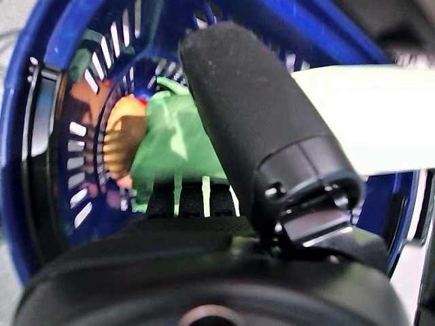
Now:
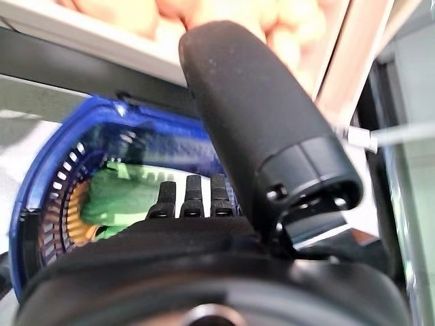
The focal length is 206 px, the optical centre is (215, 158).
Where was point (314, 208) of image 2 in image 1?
on the gripper
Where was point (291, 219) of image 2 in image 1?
on the gripper
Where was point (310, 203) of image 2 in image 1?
on the gripper
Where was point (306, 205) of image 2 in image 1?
on the gripper
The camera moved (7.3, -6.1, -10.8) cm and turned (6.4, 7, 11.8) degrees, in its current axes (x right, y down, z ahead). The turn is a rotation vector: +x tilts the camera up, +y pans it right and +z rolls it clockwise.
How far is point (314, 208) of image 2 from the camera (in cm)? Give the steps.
In image 1: it moves with the camera, so can't triangulate
Depth by eye ≈ 5.4 cm
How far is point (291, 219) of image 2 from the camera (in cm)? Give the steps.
In image 1: it moves with the camera, so can't triangulate
Depth by eye ≈ 5.4 cm
